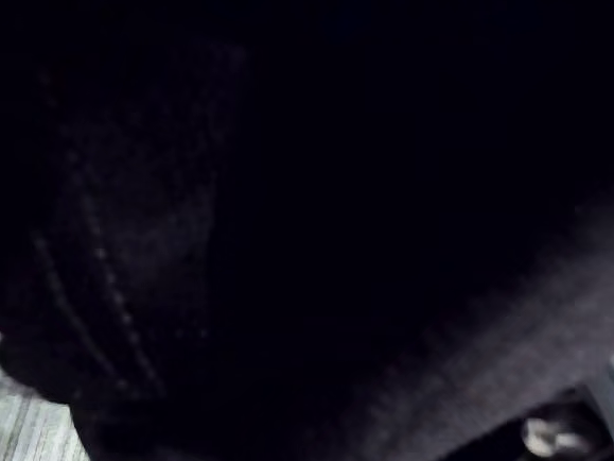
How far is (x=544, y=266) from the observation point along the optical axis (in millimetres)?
39

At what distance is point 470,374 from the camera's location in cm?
4.1

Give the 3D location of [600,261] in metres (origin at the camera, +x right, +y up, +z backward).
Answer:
(0.035, -0.004, -0.037)

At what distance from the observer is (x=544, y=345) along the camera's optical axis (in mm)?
41

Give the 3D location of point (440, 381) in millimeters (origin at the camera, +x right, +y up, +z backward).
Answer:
(18, -20, -42)

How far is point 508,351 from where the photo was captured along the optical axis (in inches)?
1.59

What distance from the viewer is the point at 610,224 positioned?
36 millimetres

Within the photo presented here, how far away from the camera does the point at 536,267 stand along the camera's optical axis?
39 mm

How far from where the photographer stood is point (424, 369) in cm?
4.5

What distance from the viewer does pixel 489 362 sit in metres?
0.040

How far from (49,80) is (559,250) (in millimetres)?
79

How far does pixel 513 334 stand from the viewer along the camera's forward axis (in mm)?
40

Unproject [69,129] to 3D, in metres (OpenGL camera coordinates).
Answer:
(-0.039, 0.017, -0.054)
